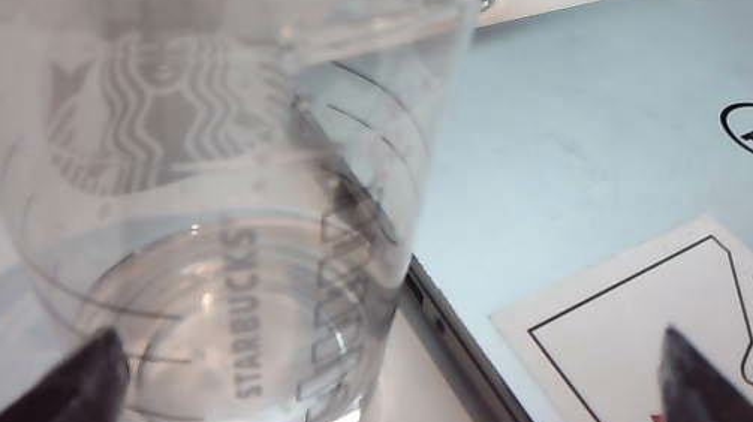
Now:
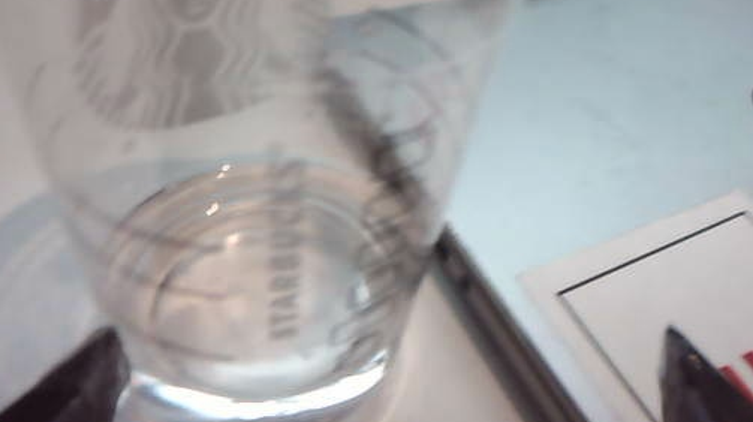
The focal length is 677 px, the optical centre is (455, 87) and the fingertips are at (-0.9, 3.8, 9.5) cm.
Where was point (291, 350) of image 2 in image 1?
[259, 407]
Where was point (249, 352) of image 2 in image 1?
[215, 412]
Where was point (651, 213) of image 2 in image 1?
[620, 243]
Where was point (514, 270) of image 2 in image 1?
[485, 309]
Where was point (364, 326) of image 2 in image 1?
[330, 379]
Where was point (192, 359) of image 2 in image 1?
[167, 421]
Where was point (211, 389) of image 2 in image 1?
out of view
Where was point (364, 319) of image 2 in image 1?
[329, 373]
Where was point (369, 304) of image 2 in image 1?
[336, 355]
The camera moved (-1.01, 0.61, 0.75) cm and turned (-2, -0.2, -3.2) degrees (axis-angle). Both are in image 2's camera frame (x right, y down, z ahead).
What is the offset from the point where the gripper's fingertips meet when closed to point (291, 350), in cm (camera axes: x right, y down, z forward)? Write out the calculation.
Match in image 1: (259, 407)
Lens distortion: small
Without the rotation = (259, 407) rotated by (2, 0.2, 3.2) degrees = (248, 367)
Shift in x = 248 - 291 = -43 px
Pixels from centre = 248 - 455 = -207 px
Depth = (focal length * move right - pixels from centre * move ahead) / shift = (677 * (-1.01) - (-207) * 0.75) / (-43) = (-683.77 - (-155.25)) / (-43) = -528.52 / (-43) = 12.3 cm
Right of the camera = (x - centre x) * depth / focal length = (291 - 455) * 12.3 / 677 = -3.0 cm
Down from the camera = (y - centre y) * depth / focal length = (350 - 87) * 12.3 / 677 = 4.8 cm
Offset = (right, down, depth) - fingertips = (-3.0, 4.8, 12.3) - (-0.9, 3.8, 9.5) = (-2.1, 1.0, 2.8) cm
Is that point where the fingertips would close? no
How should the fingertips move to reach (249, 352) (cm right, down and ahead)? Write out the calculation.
Match in image 1: (215, 412)
Lens distortion: small
Without the rotation = (215, 412) rotated by (2, 0.2, 3.2) degrees = (205, 370)
Shift in x = 205 - 249 = -44 px
Pixels from centre = 205 - 455 = -250 px
Depth = (focal length * move right - pixels from centre * move ahead) / shift = (677 * (-1.01) - (-250) * 0.75) / (-44) = (-683.77 - (-187.5)) / (-44) = -496.27 / (-44) = 11.3 cm
Right of the camera = (x - centre x) * depth / focal length = (249 - 455) * 11.3 / 677 = -3.4 cm
Down from the camera = (y - centre y) * depth / focal length = (352 - 87) * 11.3 / 677 = 4.4 cm
Offset = (right, down, depth) - fingertips = (-3.4, 4.4, 11.3) - (-0.9, 3.8, 9.5) = (-2.5, 0.6, 1.8) cm
Is that point where the fingertips would close? maybe
